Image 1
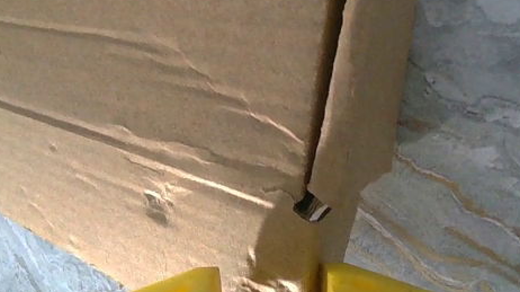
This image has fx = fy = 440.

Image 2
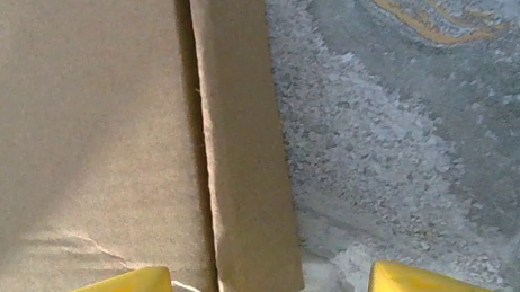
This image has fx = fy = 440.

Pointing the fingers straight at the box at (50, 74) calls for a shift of 6.3 cm to the left and 3.0 cm up.
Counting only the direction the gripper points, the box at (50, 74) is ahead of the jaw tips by 5.0 cm.
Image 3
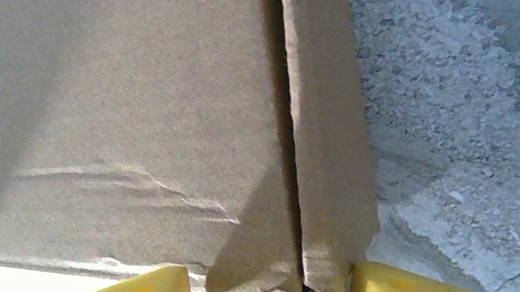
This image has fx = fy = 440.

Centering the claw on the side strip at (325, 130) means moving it 1.1 cm to the right and 3.2 cm up.
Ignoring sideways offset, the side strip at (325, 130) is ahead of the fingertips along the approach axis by 1.1 cm.
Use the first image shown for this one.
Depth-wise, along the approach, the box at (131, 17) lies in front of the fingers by 3.5 cm.
